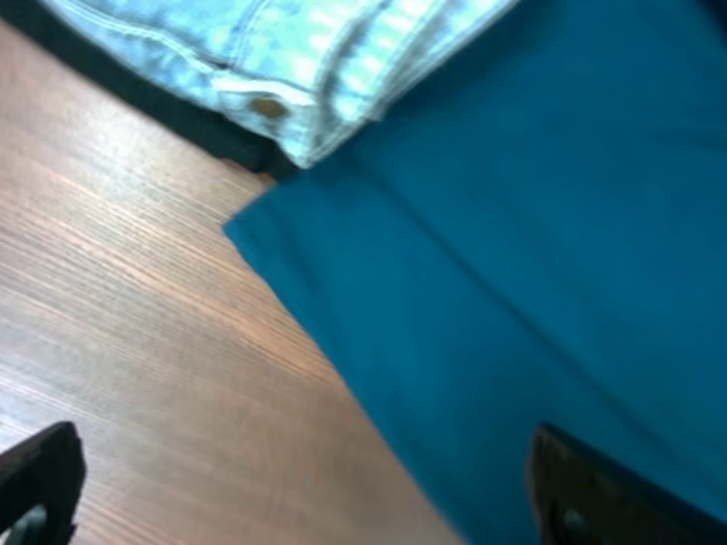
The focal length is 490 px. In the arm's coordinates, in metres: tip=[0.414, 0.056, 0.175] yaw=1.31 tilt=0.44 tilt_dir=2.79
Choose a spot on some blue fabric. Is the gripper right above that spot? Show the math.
Blue fabric: pixel (524, 258)
Going straight down, the gripper lands at: (292, 326)
Gap right in the image ≈ 0.134 m
Gap up in the image ≈ 0.040 m
Image right, in the arm's axes = (cos(yaw), sin(yaw)) = (cos(1.31), sin(1.31)) = (0.258, 0.966)
Image up, in the arm's axes = (-sin(yaw), cos(yaw)) = (-0.966, 0.258)
Move = gap right * image right + gap up * image up = 0.134 * (0.258, 0.966) + 0.040 * (-0.966, 0.258) = (-0.004, 0.140) m
Target = tip + move = (0.414, 0.056) + (-0.004, 0.140) = (0.410, 0.196) m
Distance to move = sqrt((-0.004)^2 + 0.140^2) = 0.140 m
Lined up (within 0.02 m)? 0.140 >= 0.02, so no
